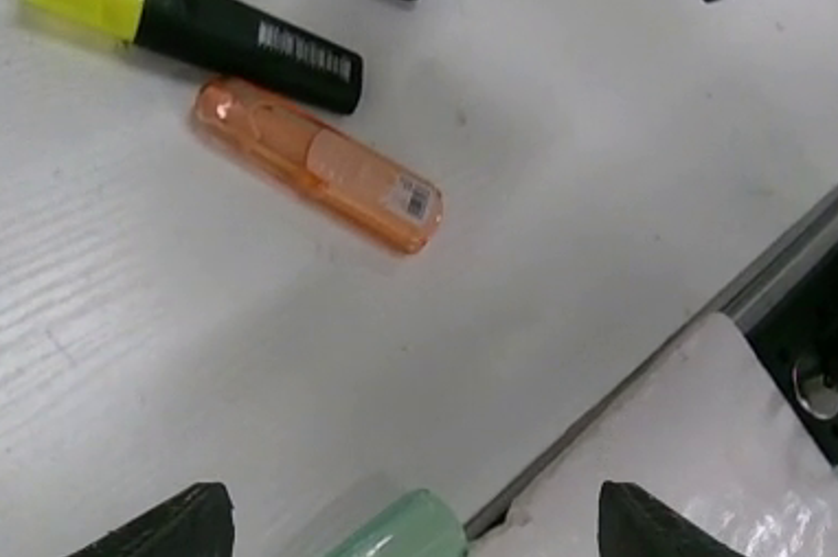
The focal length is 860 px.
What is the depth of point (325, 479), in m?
0.254
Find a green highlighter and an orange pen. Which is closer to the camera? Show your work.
Green highlighter: at (404, 549), depth ≈ 24.7 cm
Orange pen: at (341, 174), depth ≈ 27.2 cm
Compare the depths: 24.7 < 27.2
Closer to the camera: green highlighter
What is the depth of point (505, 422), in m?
0.292
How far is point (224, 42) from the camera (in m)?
0.263
